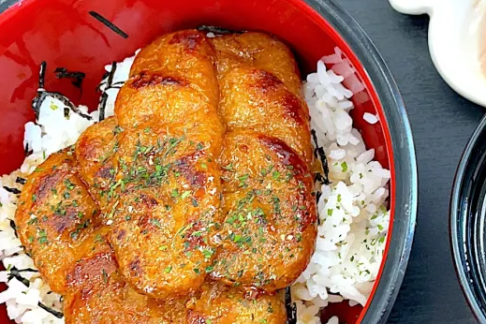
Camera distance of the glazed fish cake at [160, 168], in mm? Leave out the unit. 321
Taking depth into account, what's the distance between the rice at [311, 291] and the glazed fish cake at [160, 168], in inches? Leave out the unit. 2.4
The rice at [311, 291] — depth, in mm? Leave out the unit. 337
